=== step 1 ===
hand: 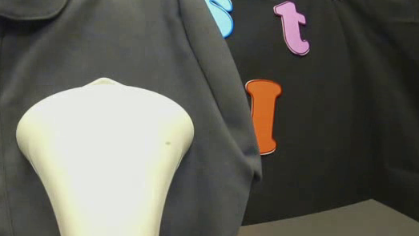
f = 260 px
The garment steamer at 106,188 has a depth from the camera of 0.096 m.
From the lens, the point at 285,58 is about 1.072 m away.
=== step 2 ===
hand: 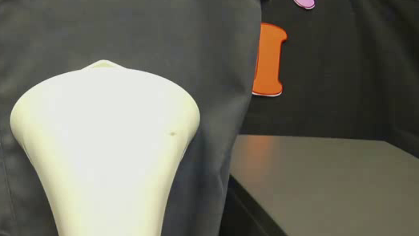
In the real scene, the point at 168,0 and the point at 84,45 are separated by 0.072 m, point to point.
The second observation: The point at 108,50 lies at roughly 0.154 m from the camera.
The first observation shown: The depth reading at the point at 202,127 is 0.187 m.
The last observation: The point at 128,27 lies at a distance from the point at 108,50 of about 0.023 m.
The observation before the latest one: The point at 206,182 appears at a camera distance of 0.182 m.
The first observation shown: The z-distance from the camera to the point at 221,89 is 0.197 m.
